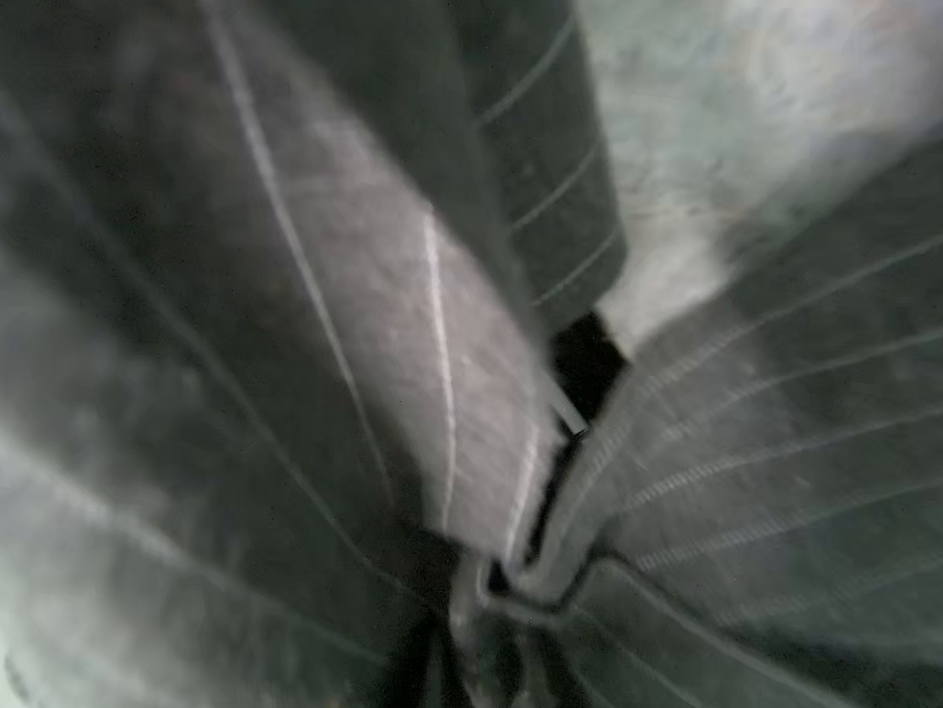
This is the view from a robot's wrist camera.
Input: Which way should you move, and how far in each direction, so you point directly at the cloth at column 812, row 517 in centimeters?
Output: Right 5.6 centimeters, up 3.6 centimeters
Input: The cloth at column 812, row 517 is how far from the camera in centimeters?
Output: 7.4 centimeters
